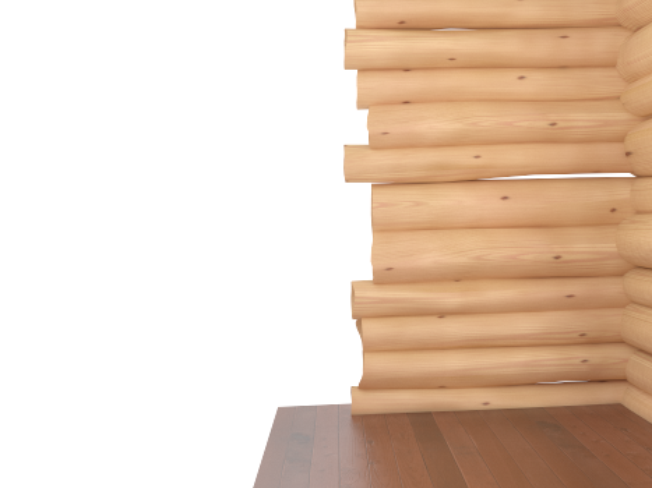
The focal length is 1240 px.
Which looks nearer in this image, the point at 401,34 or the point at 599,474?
the point at 599,474

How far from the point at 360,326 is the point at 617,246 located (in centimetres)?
235

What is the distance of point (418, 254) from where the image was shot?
1051cm

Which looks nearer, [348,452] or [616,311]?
[348,452]

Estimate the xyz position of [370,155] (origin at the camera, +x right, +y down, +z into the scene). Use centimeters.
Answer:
(38, -76, 1057)

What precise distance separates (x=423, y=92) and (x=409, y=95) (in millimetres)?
122

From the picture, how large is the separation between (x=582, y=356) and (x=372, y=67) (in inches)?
121

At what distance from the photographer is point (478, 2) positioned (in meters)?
10.4

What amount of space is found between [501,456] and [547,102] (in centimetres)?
347

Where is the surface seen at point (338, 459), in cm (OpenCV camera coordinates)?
(10, 150, 871)

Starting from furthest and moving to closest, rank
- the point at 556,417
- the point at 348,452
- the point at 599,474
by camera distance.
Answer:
the point at 556,417, the point at 348,452, the point at 599,474

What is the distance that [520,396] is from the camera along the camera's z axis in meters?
10.6

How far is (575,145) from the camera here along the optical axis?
10.6 metres

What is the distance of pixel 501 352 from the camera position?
1062 centimetres

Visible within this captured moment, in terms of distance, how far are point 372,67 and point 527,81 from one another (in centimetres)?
134

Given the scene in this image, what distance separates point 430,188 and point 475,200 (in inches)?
15.7

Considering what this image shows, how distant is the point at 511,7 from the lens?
10.4 m

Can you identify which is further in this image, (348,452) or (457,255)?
(457,255)

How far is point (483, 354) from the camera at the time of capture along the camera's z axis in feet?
34.8

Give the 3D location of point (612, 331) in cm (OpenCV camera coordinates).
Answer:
(248, 76, 1058)

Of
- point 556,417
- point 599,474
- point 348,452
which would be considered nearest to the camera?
point 599,474

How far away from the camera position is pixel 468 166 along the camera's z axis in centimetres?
1057

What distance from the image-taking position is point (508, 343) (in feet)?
34.9
